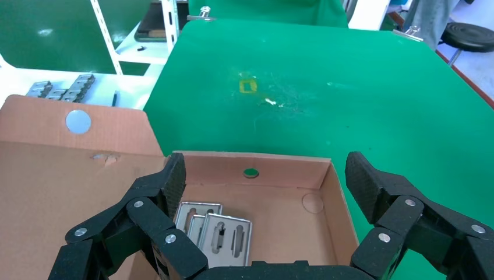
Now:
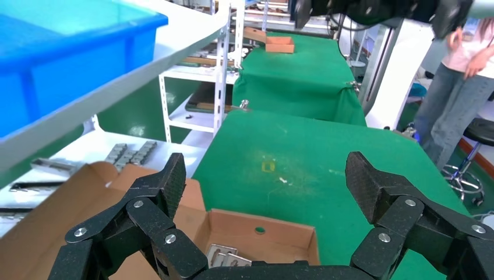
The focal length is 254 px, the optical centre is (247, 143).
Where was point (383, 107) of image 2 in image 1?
[362, 18]
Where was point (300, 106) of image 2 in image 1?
[273, 19]
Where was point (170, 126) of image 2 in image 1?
[120, 62]
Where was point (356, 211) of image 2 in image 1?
[370, 130]
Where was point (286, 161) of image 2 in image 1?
[271, 78]
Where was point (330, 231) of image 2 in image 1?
[343, 160]
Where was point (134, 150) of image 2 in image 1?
[63, 89]
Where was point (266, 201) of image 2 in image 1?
[252, 131]
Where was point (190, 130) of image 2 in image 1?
[146, 67]
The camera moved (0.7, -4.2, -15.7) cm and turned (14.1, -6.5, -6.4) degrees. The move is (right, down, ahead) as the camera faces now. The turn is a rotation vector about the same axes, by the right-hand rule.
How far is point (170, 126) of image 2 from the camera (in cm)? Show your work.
Same point in image 1: (120, 62)
Lens distortion: small
With the camera's turn undone = (120, 62) rotated by (-14.1, 6.5, 6.4) degrees = (165, 118)
Disparity in y = 118 − 126 = -8 px, too small to triangulate
Depth by eye ≈ 220.5 cm
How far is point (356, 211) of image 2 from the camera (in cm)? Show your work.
Same point in image 1: (370, 130)
Lens distortion: small
With the camera's turn undone = (370, 130) rotated by (-14.1, 6.5, 6.4) degrees = (409, 211)
Disparity in x = 409 − 356 = 53 px
Pixels from centre = 409 − 247 = 162 px
Depth = (focal length × move right − pixels from centre × move ahead) / disparity = (254 × 0.7 − 162 × (-15.7)) / 53 = (177.8 − (-2543.4)) / 53 = 2721.2 / 53 = 51.3 cm
